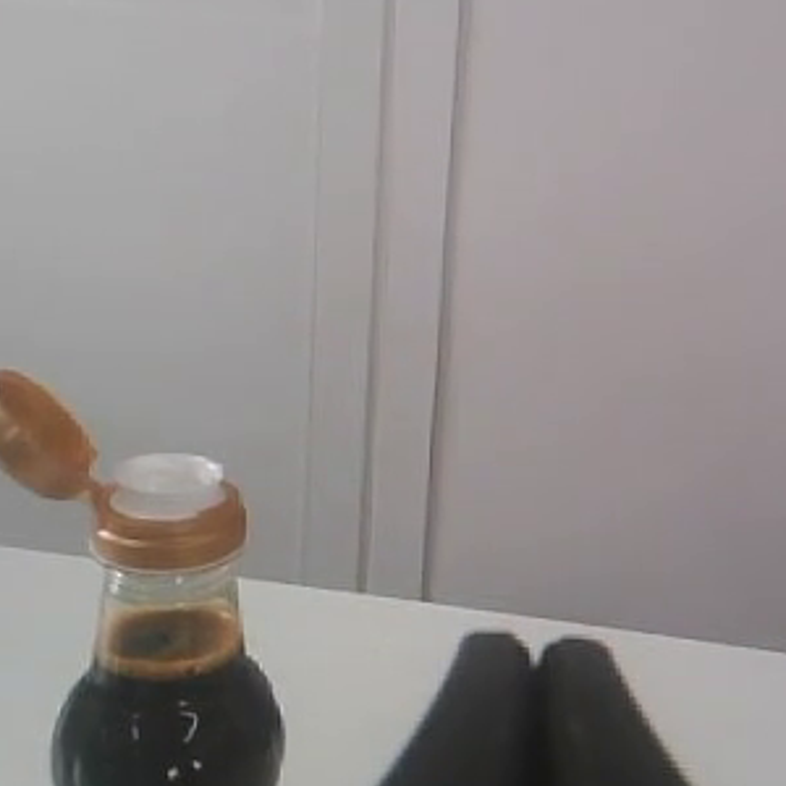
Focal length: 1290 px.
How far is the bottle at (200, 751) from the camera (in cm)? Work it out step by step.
Actual span ~ 6.5 cm
Endpoints: (51, 751), (284, 751)
Span in pixels = 284 - 51 = 233 px
Distance from the camera = focal length * actual span / span in pixels = 1290 * 6.5 / 233 = 36.0 cm
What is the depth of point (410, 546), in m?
1.32
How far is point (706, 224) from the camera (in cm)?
117.9
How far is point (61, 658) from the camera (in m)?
0.72
